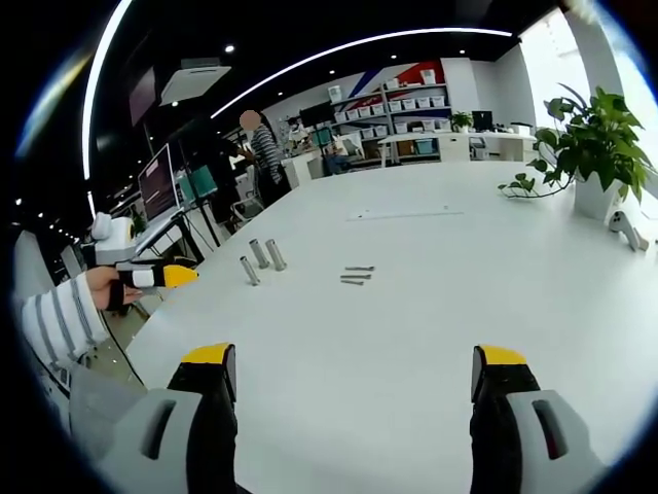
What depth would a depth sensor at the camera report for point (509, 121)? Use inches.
It's about 131.4 inches away.

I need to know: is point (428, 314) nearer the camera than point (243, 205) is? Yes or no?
Yes

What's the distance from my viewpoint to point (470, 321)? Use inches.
Approximately 8.9 inches.

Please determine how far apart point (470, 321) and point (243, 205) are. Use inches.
94.6 inches

